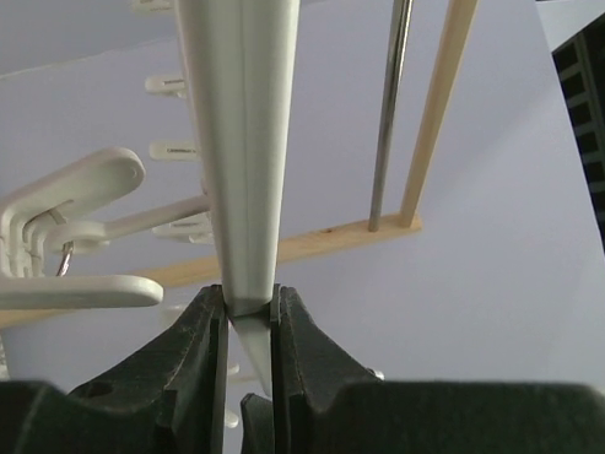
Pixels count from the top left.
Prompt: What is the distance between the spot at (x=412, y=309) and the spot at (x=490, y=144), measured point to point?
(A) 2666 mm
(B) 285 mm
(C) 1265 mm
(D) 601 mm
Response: (B) 285 mm

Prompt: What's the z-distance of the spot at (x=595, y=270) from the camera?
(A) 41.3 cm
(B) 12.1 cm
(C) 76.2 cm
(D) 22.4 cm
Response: (C) 76.2 cm

